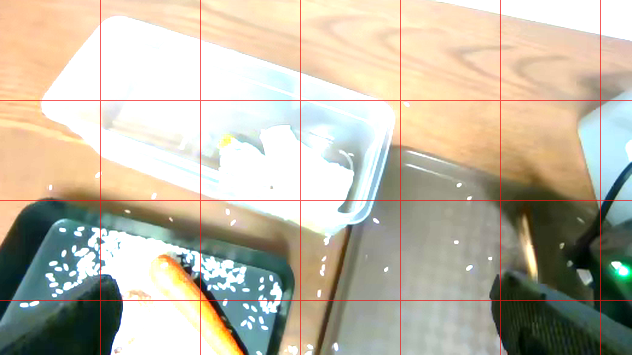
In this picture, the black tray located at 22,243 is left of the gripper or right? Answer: Left, I think.
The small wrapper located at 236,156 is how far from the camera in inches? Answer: The depth is 16.9 inches.
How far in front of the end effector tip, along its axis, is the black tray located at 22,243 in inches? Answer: The black tray located at 22,243 is 8.9 inches ahead.
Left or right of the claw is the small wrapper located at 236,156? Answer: Left, as far as I can tell.
